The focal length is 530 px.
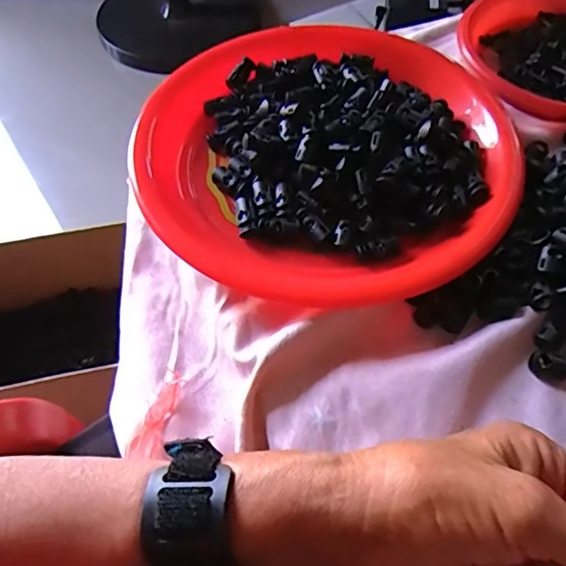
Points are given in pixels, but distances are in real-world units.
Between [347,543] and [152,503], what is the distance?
0.08m

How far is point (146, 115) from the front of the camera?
1.247ft

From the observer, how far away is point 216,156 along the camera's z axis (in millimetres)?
391

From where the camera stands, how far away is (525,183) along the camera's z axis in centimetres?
34.8

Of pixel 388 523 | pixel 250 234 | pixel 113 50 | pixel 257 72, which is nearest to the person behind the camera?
pixel 388 523

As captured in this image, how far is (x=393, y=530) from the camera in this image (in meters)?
0.19

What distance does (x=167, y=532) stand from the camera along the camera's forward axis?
0.21m

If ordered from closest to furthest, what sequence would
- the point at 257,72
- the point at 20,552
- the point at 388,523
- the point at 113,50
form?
the point at 388,523 → the point at 20,552 → the point at 257,72 → the point at 113,50

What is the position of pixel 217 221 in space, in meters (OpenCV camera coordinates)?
(-0.044, -0.041, 0.356)

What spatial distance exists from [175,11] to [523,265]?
1.19 metres

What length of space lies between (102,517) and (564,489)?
0.618 feet

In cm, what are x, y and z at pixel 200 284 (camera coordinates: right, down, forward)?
(-5.3, 0.1, 34.3)

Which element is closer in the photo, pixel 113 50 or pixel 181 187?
pixel 181 187

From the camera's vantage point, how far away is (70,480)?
0.752ft

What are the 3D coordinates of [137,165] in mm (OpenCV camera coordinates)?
(-97, -78, 356)

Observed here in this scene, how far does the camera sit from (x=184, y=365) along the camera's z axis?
33.1cm

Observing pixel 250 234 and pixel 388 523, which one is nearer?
pixel 388 523

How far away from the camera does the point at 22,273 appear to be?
781 millimetres

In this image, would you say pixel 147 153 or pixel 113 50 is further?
pixel 113 50

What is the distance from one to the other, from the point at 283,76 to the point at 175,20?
1.02 meters

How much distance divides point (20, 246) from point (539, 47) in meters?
0.67

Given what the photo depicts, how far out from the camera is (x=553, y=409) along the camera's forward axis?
28.9cm

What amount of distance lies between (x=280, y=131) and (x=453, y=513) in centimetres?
27.0
